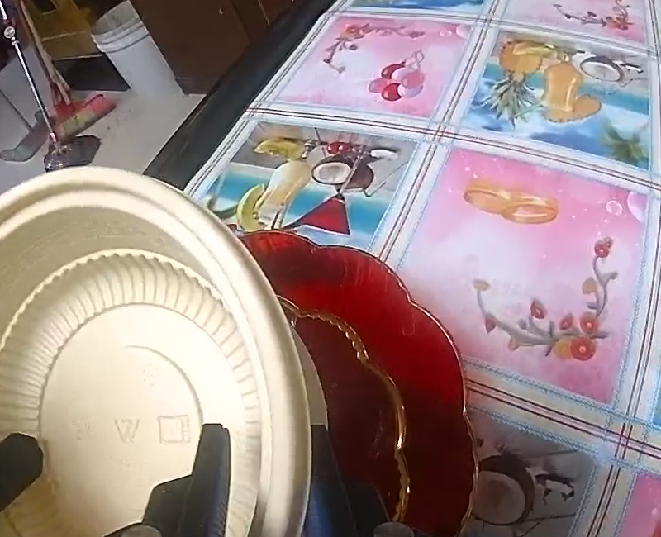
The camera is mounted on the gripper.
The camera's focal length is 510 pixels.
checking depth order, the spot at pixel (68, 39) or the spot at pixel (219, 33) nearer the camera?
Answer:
the spot at pixel (219, 33)
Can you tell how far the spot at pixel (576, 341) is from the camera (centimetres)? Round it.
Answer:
22 cm
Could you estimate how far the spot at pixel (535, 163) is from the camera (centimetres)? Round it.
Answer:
28 cm
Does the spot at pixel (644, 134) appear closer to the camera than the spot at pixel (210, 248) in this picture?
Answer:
no
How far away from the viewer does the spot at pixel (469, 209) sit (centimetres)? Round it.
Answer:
28 cm
